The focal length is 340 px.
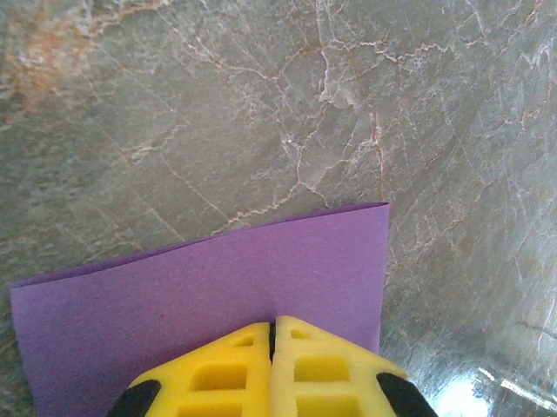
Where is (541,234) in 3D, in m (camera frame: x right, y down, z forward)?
(0.163, 0.016, 0.207)

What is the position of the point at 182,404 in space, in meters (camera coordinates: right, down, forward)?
(-0.016, 0.033, 0.057)

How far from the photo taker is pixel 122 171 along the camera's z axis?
0.07 meters

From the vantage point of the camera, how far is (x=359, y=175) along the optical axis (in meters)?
0.10

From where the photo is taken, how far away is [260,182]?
0.08m

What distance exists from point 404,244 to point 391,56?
0.06 meters

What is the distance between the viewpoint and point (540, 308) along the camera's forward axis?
0.747ft

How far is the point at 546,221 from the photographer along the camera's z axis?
0.680 feet

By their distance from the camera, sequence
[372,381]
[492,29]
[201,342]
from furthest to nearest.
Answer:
[492,29] > [201,342] > [372,381]

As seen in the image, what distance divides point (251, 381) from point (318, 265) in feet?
0.14

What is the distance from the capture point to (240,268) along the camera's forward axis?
0.08 m

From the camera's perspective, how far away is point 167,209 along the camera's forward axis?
0.237 ft

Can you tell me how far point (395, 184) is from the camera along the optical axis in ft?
0.38

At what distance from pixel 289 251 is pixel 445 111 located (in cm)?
8.4

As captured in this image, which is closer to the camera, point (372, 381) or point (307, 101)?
point (372, 381)

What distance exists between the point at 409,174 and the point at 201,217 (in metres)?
0.08

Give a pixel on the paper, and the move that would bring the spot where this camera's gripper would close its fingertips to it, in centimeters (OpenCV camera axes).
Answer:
(209, 287), offset (-1.6, -1.7, -1.5)

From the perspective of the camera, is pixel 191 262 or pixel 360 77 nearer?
pixel 191 262
